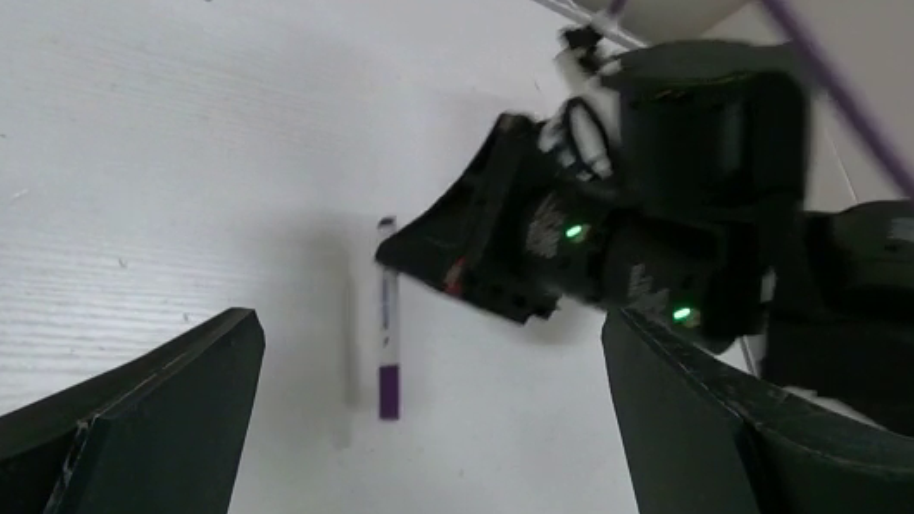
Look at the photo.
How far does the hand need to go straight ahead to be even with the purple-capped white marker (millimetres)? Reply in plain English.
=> Close to 147 millimetres.
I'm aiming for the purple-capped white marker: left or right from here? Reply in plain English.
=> Left.
